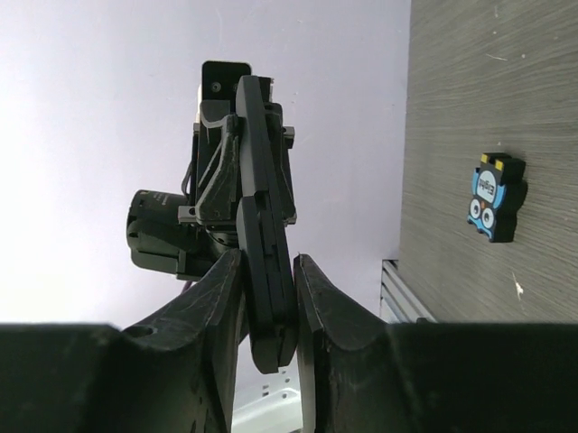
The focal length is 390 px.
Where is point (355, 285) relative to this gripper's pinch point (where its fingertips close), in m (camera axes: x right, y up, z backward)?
(0.132, -0.113, -0.592)

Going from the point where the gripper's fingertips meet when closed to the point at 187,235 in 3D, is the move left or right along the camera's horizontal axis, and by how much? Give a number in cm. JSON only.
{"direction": "left", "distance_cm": 8.1}

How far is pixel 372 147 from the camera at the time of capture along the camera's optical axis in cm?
68.5

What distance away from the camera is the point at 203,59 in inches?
25.50

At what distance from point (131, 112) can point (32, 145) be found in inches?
7.46

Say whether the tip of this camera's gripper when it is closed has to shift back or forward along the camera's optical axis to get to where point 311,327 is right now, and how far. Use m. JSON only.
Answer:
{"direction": "back", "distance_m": 0.060}

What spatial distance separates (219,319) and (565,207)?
0.918ft

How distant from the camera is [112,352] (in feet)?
0.124

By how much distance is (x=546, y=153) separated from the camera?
292mm

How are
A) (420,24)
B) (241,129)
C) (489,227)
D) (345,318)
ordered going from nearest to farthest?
1. (345,318)
2. (241,129)
3. (489,227)
4. (420,24)

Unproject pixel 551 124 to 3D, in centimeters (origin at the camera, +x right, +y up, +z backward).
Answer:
(18.9, 6.6, -28.6)

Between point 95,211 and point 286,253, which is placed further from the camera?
point 95,211

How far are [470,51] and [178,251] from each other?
35.3 cm

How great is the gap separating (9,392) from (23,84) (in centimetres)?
79.0

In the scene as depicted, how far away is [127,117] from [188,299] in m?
0.653

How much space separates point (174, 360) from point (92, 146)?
0.720 metres

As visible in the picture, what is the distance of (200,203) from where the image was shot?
23.3cm

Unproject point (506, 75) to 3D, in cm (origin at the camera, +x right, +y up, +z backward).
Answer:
(18.7, 12.2, -34.0)

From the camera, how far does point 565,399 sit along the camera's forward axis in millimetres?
31

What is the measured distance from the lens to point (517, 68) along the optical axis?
325 mm

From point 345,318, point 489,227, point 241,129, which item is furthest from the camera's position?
point 489,227

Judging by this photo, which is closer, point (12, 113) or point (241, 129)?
point (241, 129)

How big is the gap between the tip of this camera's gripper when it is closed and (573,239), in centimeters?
23.0

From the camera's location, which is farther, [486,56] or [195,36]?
[195,36]

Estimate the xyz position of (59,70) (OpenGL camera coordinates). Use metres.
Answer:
(-0.390, 0.247, -0.645)

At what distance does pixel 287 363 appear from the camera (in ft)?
0.426

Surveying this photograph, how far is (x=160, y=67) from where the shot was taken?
0.649m
